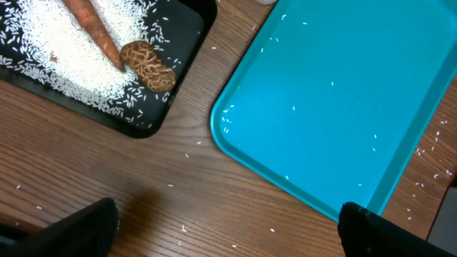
For the fingers to line up with the carrot stick, the hand should shift 15.4 cm to the left.
For the fingers to line up with the black tray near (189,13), the hand should shift 5.1 cm to the left.
The up/down offset of the carrot stick from the tool axis, in the gripper's frame, is 6.5 cm up.
